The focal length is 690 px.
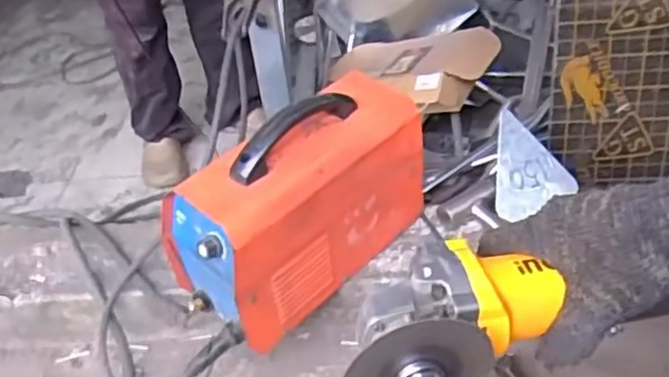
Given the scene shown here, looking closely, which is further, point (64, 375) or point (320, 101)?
point (64, 375)

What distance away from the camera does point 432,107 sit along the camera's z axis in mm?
1433

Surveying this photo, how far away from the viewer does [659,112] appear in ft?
3.401

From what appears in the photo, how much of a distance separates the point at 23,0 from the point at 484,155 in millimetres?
2083

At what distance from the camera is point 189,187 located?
79.4 cm

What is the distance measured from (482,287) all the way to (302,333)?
602 mm

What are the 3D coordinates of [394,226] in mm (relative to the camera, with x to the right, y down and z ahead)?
(84, 54, 965)

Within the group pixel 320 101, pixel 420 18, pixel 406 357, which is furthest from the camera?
pixel 420 18

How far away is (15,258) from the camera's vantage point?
102.6 centimetres

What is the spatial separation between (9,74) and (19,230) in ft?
4.626

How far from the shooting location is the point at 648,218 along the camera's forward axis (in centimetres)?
42.1

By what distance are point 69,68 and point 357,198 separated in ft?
5.450

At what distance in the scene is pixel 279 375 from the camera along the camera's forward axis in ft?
3.091

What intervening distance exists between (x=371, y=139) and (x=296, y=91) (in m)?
1.184

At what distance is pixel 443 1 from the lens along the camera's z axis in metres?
1.745

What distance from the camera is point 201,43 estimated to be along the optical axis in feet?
5.586

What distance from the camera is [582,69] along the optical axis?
1.015 metres

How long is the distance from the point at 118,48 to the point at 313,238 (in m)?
0.975

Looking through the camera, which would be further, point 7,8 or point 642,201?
point 7,8

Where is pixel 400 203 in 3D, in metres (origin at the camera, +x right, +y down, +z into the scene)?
(0.091, 0.021, 0.954)

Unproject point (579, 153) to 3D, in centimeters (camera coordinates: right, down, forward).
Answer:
(38.3, -5.5, 107.4)

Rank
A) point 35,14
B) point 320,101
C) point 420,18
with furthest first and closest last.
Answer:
point 35,14, point 420,18, point 320,101

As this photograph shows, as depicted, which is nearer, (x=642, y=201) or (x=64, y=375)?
(x=642, y=201)
